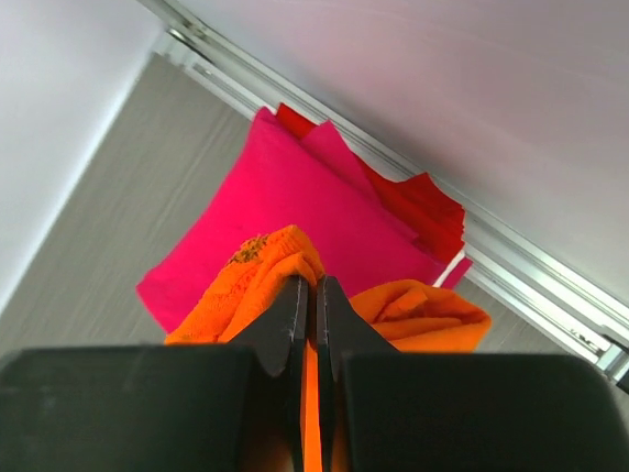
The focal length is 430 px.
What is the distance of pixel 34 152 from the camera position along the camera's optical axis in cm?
55.1

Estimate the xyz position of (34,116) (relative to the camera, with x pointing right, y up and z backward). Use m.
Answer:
(-0.340, 0.146, -0.523)

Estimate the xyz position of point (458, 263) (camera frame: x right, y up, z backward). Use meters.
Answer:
(0.132, -0.025, -0.394)

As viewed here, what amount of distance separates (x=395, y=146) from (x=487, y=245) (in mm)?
139

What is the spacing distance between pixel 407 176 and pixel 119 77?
40.7cm

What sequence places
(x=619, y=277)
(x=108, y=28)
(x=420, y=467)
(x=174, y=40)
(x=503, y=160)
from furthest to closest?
(x=174, y=40), (x=108, y=28), (x=619, y=277), (x=503, y=160), (x=420, y=467)

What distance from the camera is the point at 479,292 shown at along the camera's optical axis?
432mm

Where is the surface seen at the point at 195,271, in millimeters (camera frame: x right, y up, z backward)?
(-115, -34, -418)

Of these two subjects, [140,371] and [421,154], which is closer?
[140,371]

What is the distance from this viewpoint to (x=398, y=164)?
1.553 ft

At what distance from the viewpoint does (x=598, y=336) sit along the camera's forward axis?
39.9 centimetres

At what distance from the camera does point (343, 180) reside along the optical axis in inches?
14.38

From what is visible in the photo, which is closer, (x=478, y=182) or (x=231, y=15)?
(x=478, y=182)

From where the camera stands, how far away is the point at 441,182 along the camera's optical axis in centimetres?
45.3

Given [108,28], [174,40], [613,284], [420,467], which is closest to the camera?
[420,467]

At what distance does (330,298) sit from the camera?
0.374 ft

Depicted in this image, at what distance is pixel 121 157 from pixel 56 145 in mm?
83

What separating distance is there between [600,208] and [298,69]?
29.9 cm

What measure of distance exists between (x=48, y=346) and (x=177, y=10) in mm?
493

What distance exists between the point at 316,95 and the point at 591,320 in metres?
0.36

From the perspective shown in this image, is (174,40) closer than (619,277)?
No

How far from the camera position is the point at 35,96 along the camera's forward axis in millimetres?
509

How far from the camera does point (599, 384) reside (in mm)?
33
